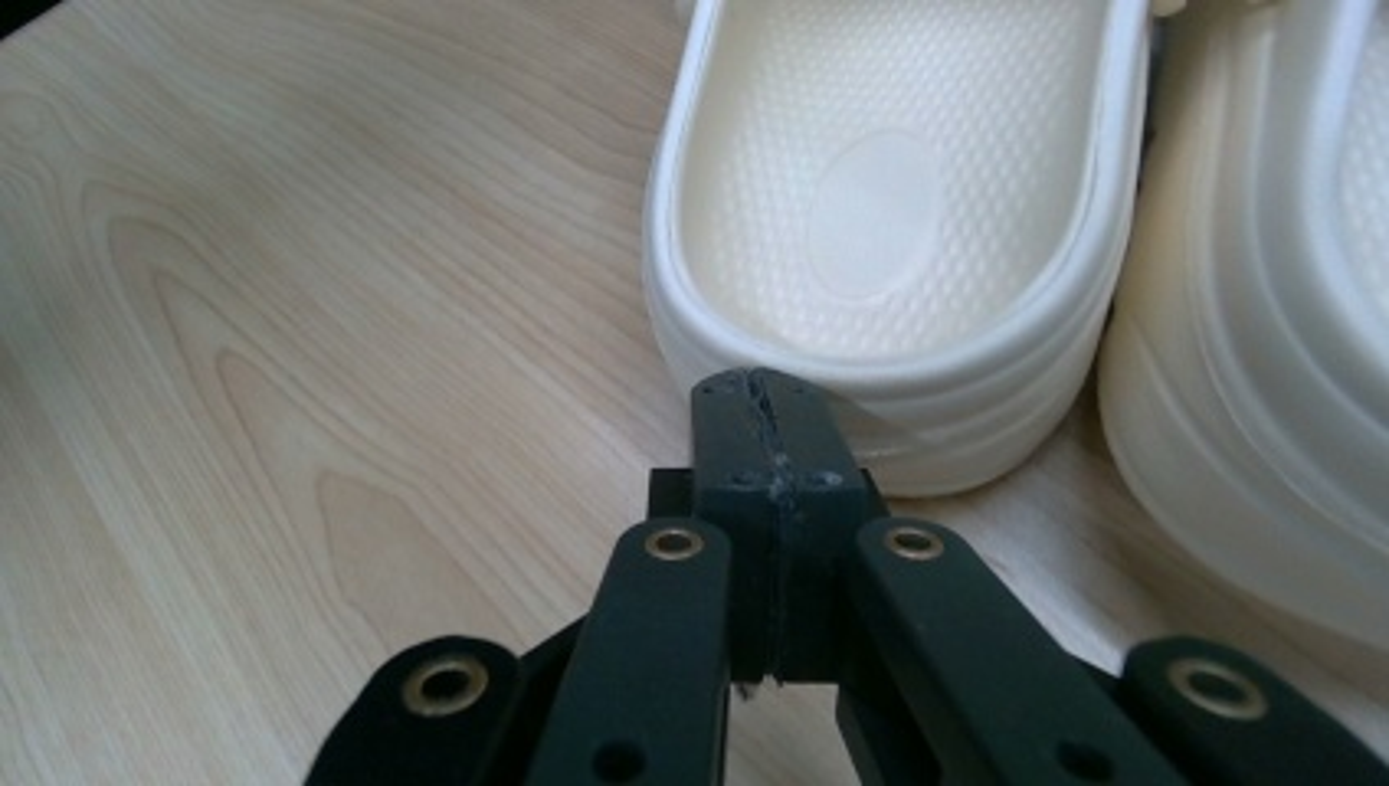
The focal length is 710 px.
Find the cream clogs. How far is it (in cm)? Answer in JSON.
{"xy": [892, 211], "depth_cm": 13.7}
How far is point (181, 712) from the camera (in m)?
0.150
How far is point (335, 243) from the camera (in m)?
0.211
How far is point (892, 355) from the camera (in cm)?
10.6
